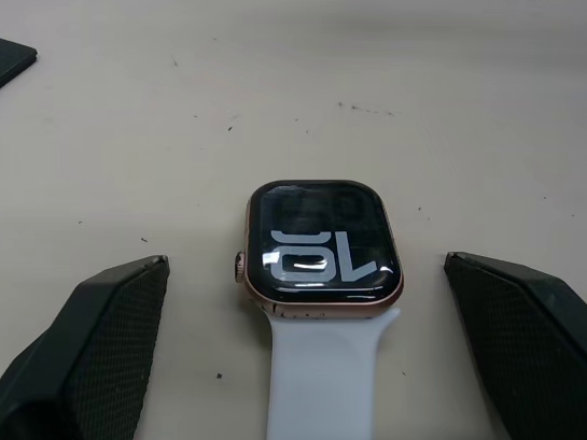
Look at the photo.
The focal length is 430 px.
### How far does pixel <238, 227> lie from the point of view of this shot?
Around 11.1 centimeters

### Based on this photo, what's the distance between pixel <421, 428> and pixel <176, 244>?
Around 7.0 centimeters

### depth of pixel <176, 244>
Around 10.7 centimeters

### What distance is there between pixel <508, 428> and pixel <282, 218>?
Around 6.2 centimeters

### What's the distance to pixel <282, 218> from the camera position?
Around 9.8 centimeters

